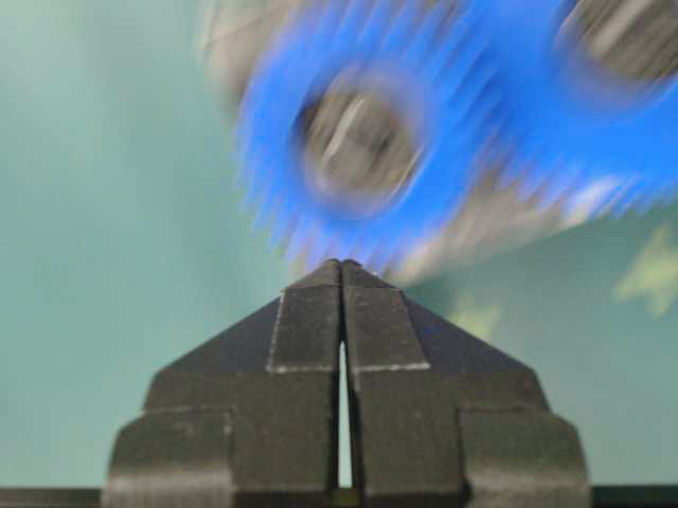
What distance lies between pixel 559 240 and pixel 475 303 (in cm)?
3.8

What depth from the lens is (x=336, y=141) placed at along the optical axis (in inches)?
7.00

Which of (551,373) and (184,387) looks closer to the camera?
(184,387)

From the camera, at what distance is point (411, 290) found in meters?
0.259

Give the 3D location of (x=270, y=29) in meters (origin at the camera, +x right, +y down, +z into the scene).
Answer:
(-0.020, -0.074, 0.217)

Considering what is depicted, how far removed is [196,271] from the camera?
272 millimetres

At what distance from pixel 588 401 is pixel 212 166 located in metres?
0.167

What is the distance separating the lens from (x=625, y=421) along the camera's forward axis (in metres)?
0.260

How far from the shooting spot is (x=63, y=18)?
0.824ft

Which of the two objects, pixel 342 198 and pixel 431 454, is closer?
pixel 431 454

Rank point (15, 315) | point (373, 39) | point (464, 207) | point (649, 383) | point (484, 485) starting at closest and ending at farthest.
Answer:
point (484, 485)
point (373, 39)
point (464, 207)
point (649, 383)
point (15, 315)

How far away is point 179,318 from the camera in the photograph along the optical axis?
279mm

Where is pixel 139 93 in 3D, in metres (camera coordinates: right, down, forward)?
(-0.072, -0.063, 0.255)

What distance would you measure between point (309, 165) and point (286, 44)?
0.101 feet

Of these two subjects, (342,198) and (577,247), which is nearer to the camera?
(342,198)

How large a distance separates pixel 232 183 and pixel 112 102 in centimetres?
5.4

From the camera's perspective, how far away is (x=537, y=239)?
0.247 metres

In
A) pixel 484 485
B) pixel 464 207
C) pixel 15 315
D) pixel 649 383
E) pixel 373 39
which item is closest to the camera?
pixel 484 485

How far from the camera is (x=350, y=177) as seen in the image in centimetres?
18.1

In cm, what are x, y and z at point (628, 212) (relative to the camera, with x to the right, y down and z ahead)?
(10.2, -1.8, 23.9)

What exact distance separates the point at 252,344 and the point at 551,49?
0.115 metres

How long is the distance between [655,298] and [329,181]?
13.7 cm

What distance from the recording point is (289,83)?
0.173 meters
